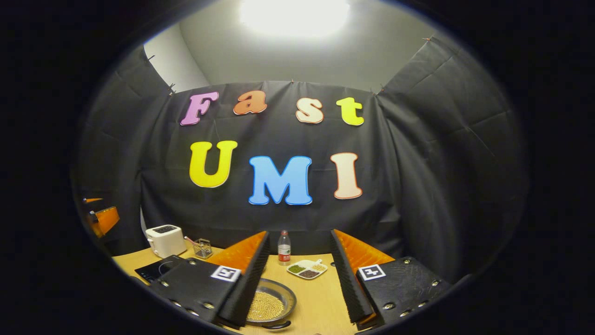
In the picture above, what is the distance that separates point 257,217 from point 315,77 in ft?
8.718

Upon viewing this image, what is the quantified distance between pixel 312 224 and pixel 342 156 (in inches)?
19.21

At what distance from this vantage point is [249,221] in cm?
77.6

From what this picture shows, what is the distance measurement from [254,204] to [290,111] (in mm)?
708

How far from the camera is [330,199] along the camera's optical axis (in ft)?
2.684

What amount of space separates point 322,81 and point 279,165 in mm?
2368

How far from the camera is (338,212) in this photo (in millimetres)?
801

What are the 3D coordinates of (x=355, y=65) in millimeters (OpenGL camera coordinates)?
(955, 2009, -1760)

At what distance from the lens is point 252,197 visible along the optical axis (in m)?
0.808

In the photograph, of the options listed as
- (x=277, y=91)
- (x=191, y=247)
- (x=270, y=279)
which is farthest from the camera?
(x=277, y=91)

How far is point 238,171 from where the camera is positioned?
32.86 inches

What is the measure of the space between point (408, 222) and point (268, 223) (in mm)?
793

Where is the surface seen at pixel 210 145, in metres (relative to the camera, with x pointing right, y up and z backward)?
(-0.586, 0.193, -0.857)

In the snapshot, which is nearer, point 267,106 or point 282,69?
point 267,106

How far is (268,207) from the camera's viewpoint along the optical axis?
2.625 ft

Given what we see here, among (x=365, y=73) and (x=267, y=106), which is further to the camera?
(x=365, y=73)

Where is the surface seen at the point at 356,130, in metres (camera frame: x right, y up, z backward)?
(0.391, 0.311, -0.923)

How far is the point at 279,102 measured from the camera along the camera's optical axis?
3.139ft

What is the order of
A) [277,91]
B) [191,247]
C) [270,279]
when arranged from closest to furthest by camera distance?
[270,279] < [191,247] < [277,91]

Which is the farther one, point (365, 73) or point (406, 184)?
point (365, 73)

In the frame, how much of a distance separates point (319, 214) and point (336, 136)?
55.1 centimetres

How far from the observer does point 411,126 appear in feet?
2.139

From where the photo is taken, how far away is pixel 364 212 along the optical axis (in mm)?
797
